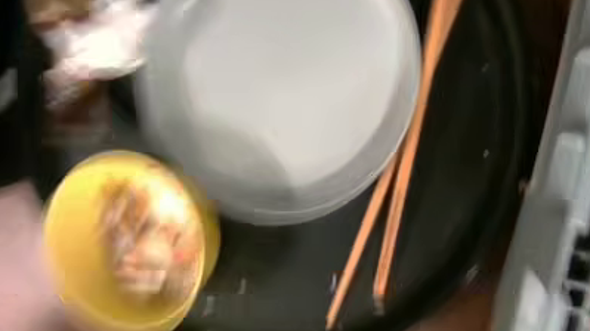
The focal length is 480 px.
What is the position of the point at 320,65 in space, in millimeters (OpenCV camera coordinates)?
(18, -66, 320)

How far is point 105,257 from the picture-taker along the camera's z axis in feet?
1.185

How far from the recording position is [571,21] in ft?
0.797

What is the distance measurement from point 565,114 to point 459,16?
9.6cm

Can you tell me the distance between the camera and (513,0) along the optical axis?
10.65 inches

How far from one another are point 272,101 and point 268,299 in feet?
0.463

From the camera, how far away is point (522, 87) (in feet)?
0.900

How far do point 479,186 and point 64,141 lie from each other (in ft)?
1.019

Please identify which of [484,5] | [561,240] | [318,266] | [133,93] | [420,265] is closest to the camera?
[561,240]

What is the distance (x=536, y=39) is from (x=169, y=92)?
248 mm

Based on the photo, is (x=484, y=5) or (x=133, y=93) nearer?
(x=484, y=5)

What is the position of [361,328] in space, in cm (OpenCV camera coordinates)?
(4.6, 11.2, 32.2)

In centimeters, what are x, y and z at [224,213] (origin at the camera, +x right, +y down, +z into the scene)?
(-5.0, 3.5, 35.2)

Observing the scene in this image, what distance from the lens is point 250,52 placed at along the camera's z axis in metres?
0.335

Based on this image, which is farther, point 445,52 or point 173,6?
point 173,6

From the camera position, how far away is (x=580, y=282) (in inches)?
10.38

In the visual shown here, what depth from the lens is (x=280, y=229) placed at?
340 millimetres

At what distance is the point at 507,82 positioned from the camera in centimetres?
28.0

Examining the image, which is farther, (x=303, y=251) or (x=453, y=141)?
(x=303, y=251)

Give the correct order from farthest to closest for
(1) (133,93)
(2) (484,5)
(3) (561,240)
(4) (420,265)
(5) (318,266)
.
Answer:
(1) (133,93)
(5) (318,266)
(4) (420,265)
(2) (484,5)
(3) (561,240)

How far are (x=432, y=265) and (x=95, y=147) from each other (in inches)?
10.47

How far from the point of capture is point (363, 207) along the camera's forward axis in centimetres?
31.9

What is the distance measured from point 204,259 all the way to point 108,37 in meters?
0.159
